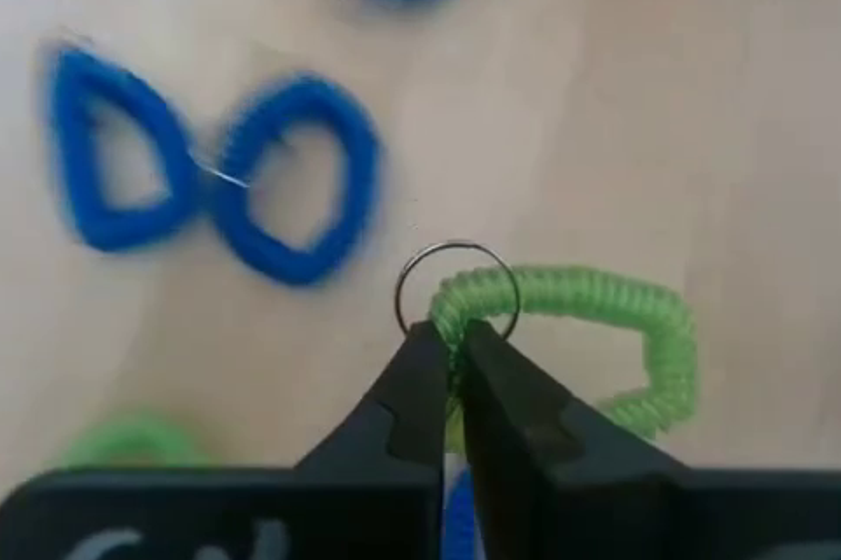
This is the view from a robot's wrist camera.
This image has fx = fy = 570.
Question: Actual length of the blue keychain at <88, 81>, please. Use metres. Round it.
Answer: 0.05 meters

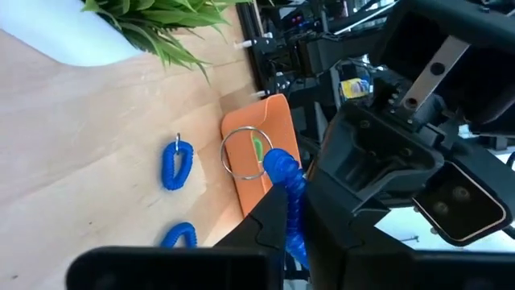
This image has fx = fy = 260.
Question: Actual length of the dark blue spring keychain at <179, 147>, please. Use metres. Round it.
Answer: 0.06 meters

